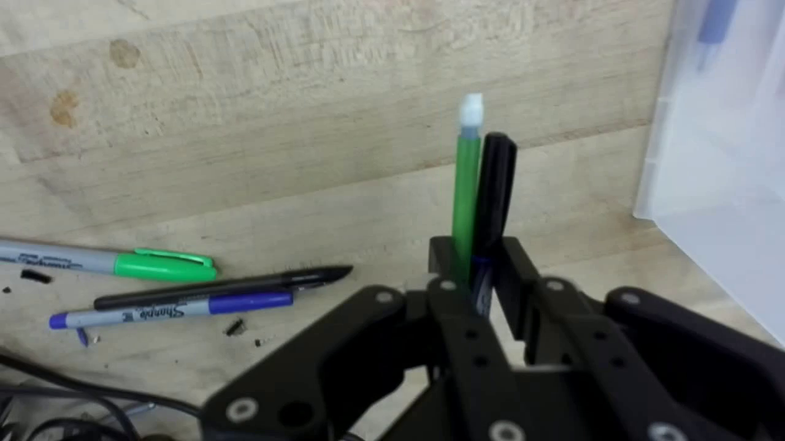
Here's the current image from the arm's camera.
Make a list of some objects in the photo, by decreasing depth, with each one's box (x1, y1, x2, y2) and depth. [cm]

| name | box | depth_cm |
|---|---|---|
| black plastic scrap | [224, 318, 246, 336] | 28.9 |
| clear plastic bin | [634, 0, 785, 344] | 27.6 |
| blue pen | [49, 291, 293, 330] | 26.4 |
| green sharpie marker | [0, 240, 217, 282] | 24.5 |

